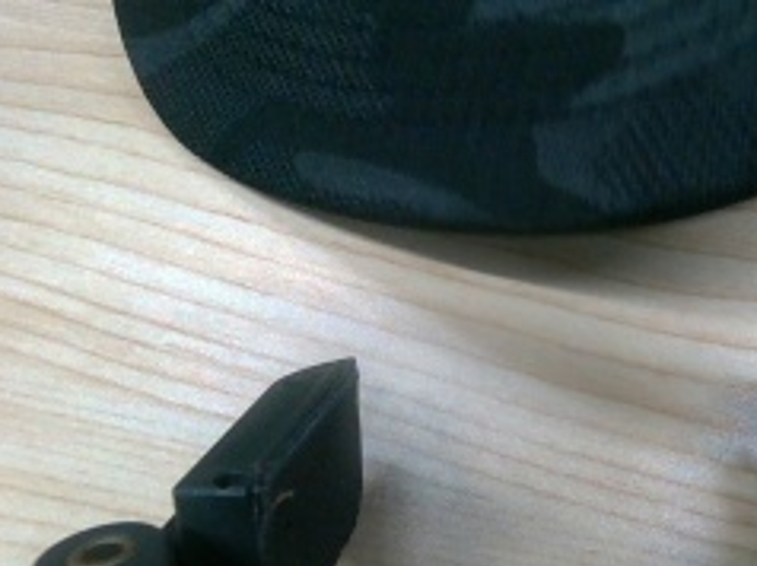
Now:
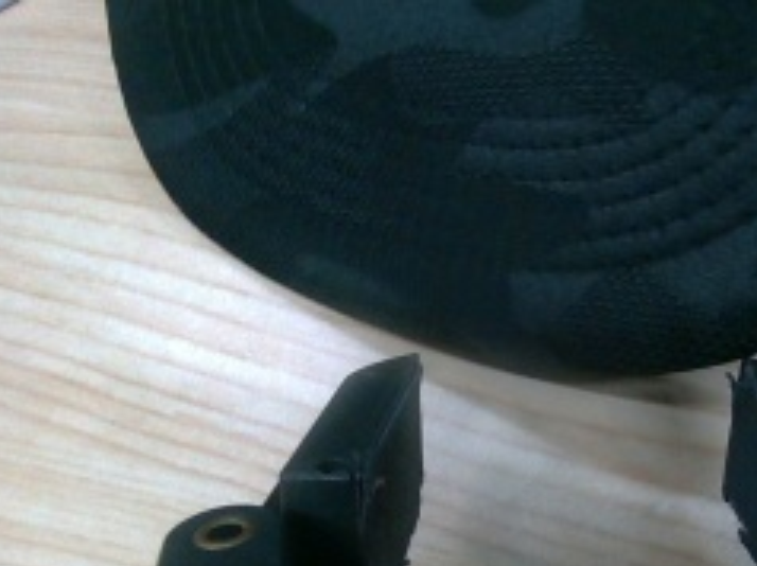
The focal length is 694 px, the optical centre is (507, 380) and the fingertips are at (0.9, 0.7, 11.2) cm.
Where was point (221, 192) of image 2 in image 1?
[213, 106]
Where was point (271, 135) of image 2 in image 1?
[269, 34]
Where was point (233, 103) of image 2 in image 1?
[228, 8]
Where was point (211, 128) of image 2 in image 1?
[205, 41]
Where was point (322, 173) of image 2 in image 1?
[322, 63]
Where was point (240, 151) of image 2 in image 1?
[235, 58]
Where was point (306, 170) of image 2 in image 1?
[305, 64]
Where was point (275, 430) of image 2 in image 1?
[282, 365]
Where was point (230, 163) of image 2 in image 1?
[225, 75]
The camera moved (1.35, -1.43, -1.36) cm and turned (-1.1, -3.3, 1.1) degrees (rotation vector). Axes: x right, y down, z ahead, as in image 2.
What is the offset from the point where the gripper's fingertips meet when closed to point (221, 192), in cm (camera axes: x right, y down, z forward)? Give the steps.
Match in image 1: (213, 106)
Lens distortion: small
With the camera's turn undone = (213, 106) rotated by (1.1, 3.3, -1.1) degrees = (252, 102)
Disparity in y = 102 - 192 = -90 px
Pixels from centre = 102 - 380 = -278 px
Depth = (focal length * move down - pixels from centre * move ahead) / disparity = (694 * (-1.43) - (-278) * (-1.36)) / (-90) = (-992.42 - 378.08) / (-90) = -1370.5 / (-90) = 15.2 cm
Right of the camera = (x - centre x) * depth / focal length = (221 - 507) * 15.2 / 694 = -6.3 cm
Down from the camera = (y - centre y) * depth / focal length = (192 - 380) * 15.2 / 694 = -4.1 cm
Offset = (right, down, depth) - fingertips = (-6.3, -4.1, 15.2) - (0.9, 0.7, 11.2) = (-7.2, -4.8, 4.0) cm
Would the fingertips close on that exact spot? no
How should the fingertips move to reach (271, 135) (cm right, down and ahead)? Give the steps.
Match in image 1: (269, 34)
Lens distortion: small
With the camera's turn undone = (269, 34) rotated by (1.1, 3.3, -1.1) degrees = (304, 28)
Disparity in y = 28 - 135 = -107 px
Pixels from centre = 28 - 380 = -352 px
Depth = (focal length * move down - pixels from centre * move ahead) / disparity = (694 * (-1.43) - (-352) * (-1.36)) / (-107) = (-992.42 - 478.72) / (-107) = -1471.14 / (-107) = 13.7 cm
Right of the camera = (x - centre x) * depth / focal length = (271 - 507) * 13.7 / 694 = -4.7 cm
Down from the camera = (y - centre y) * depth / focal length = (135 - 380) * 13.7 / 694 = -4.8 cm
Offset = (right, down, depth) - fingertips = (-4.7, -4.8, 13.7) - (0.9, 0.7, 11.2) = (-5.6, -5.5, 2.5) cm
Would the fingertips close on that exact spot? no
